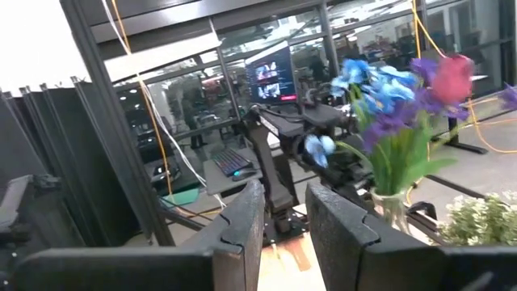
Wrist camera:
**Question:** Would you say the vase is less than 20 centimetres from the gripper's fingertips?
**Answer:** No.

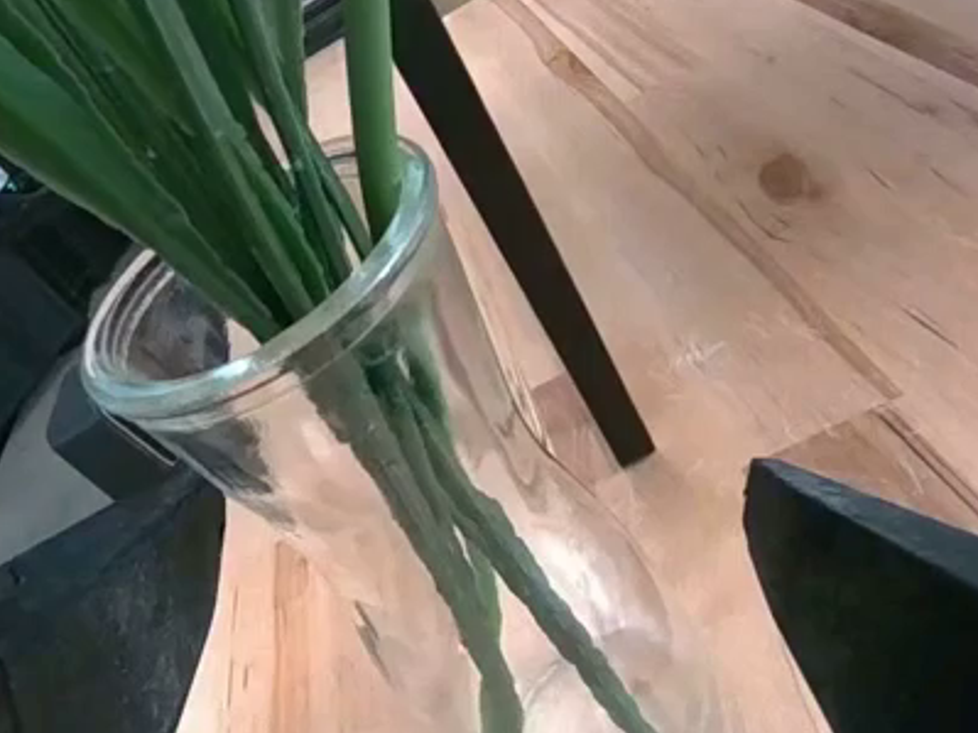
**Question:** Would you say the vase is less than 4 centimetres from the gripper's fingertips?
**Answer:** Yes.

